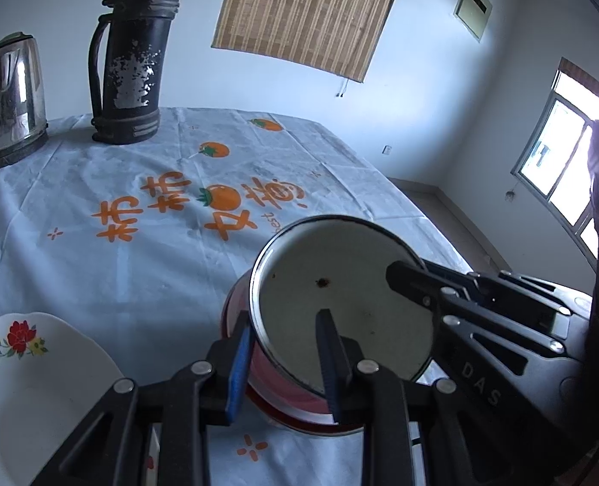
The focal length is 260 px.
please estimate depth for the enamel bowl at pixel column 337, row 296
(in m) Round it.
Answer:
0.17 meters
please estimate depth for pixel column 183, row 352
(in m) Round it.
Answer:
0.17 meters
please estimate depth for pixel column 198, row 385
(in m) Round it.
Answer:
0.07 meters
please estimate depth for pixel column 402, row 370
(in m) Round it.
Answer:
0.13 meters
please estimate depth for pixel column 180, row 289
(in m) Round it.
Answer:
0.21 meters
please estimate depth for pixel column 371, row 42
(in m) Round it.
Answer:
1.53 meters
